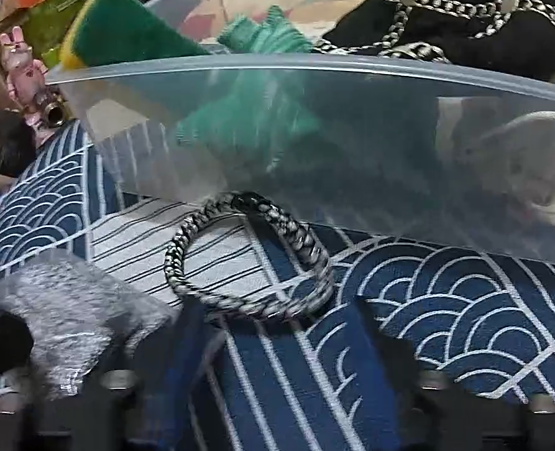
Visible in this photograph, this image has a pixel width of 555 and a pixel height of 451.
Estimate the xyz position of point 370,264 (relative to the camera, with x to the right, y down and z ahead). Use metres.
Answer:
(0.033, 0.014, 0.133)

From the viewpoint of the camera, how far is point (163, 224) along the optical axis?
164 millimetres

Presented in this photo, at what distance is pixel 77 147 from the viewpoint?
22.0 centimetres

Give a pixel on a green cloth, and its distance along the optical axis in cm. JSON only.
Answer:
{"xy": [258, 93], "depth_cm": 10.6}

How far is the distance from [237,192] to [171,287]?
4.4cm

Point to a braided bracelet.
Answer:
(249, 259)

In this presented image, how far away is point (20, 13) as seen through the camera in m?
1.080

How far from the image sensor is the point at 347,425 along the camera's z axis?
99 millimetres

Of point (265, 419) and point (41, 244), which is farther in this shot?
point (41, 244)

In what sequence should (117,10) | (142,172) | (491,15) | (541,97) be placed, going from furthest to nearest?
(142,172) → (117,10) → (491,15) → (541,97)

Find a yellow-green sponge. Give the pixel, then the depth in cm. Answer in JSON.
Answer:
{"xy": [125, 28], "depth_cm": 12.2}

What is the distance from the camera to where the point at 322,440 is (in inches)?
3.82

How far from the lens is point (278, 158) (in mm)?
126

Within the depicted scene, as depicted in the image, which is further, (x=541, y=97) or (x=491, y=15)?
(x=491, y=15)

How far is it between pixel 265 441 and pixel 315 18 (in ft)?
0.982

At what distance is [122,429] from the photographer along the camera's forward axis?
60 mm

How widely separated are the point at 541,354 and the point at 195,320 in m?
0.107

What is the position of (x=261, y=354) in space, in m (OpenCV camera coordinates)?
(-0.005, 0.041, 0.118)

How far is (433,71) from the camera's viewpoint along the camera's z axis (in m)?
0.082

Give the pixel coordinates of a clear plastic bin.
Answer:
(408, 149)

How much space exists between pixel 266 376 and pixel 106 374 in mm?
55

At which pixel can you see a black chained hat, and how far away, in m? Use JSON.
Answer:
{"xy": [481, 0], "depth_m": 0.103}
